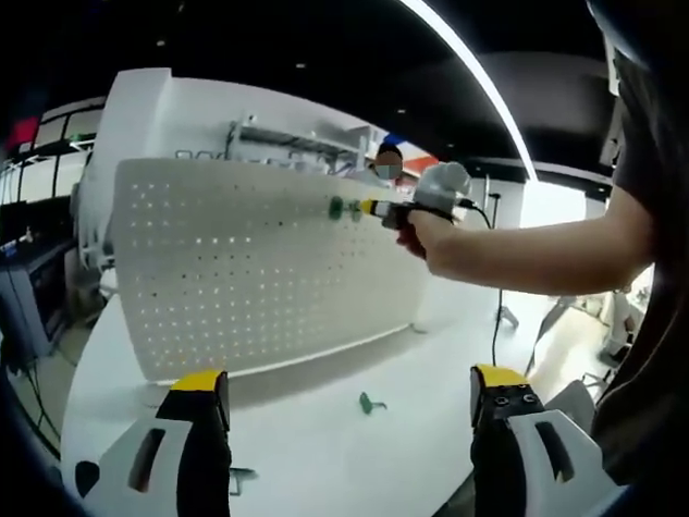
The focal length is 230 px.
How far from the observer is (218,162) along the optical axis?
270 mm

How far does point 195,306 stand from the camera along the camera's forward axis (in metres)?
0.298

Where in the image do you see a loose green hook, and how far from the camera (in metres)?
(369,405), 0.334 metres

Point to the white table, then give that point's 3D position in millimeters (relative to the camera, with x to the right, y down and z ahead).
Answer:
[322,444], at (-32, 268, 253)

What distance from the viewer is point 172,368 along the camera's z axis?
28.2cm

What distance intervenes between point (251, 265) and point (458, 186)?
0.328 meters

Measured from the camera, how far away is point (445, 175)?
280 mm

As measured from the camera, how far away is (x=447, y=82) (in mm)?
1915

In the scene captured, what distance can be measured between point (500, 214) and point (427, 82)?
12.468 ft

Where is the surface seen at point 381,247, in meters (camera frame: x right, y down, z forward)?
(0.082, -0.024, 0.507)

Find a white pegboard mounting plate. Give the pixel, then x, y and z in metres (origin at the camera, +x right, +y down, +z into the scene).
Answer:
[256, 270], at (-0.140, 0.019, 0.349)

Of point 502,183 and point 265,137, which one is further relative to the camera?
point 502,183

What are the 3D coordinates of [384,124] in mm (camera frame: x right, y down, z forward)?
(651, -2191, 3290)

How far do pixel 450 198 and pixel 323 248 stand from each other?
0.763ft

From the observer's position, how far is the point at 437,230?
0.895 ft

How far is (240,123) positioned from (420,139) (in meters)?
3.210

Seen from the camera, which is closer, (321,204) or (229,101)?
(321,204)

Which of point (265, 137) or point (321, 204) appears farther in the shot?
point (265, 137)

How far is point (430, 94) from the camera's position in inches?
88.76

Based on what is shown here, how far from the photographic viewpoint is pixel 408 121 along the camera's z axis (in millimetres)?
3087
